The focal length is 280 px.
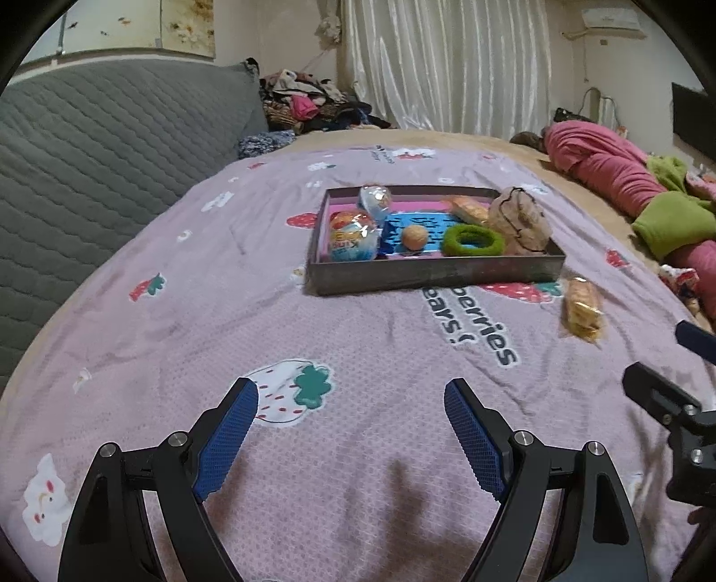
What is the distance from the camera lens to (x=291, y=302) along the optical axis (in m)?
0.27

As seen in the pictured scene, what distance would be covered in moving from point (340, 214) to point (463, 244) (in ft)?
0.55

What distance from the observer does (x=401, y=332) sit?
0.770 feet

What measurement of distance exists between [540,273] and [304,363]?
0.28m

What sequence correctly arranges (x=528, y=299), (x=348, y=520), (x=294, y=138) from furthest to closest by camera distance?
(x=294, y=138)
(x=528, y=299)
(x=348, y=520)

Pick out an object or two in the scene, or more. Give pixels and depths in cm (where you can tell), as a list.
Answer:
- brown scrunchie (519, 220): 30.3 cm
- green ring (473, 241)
- small orange ball (414, 236): 31.4 cm
- shallow grey tray (429, 271): 27.4 cm
- pink strawberry-print bedspread (277, 323): 24.6 cm

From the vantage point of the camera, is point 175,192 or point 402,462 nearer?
point 402,462

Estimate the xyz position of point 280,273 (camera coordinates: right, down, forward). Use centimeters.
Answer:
(-8.3, -3.8, 30.7)

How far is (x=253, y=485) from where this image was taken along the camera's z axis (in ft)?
0.44

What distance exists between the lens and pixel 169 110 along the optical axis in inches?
22.75

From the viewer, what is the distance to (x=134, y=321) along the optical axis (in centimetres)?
24.5

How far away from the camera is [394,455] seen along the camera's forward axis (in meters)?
0.15

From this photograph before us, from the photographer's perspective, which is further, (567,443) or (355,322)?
(355,322)

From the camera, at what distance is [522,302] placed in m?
0.25

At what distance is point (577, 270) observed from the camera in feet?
0.91

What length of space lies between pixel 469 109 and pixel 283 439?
296.3cm

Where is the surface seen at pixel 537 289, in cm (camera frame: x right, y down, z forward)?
(21.3, -2.0, 26.9)

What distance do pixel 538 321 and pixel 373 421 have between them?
183 millimetres
